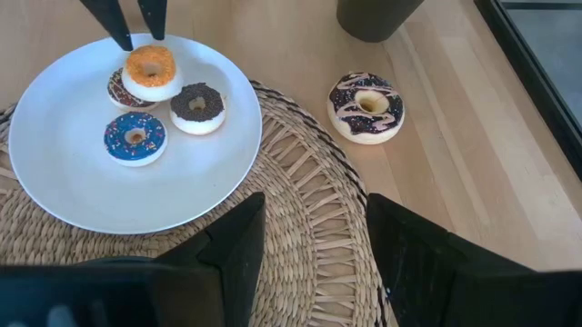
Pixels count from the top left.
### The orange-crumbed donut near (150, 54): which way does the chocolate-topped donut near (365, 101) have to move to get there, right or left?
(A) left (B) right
A

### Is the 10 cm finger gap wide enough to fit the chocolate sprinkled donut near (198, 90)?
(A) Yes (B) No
A

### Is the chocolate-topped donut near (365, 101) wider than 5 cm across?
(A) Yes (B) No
A

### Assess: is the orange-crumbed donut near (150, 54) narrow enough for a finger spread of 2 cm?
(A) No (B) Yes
A

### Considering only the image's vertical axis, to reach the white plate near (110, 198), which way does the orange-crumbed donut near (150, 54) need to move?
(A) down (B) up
A

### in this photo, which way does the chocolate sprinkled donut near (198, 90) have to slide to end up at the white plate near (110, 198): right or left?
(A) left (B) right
A

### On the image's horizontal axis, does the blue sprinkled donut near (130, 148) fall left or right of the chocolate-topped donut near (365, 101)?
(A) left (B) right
A

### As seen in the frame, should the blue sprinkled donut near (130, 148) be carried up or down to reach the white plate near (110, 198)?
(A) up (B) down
B

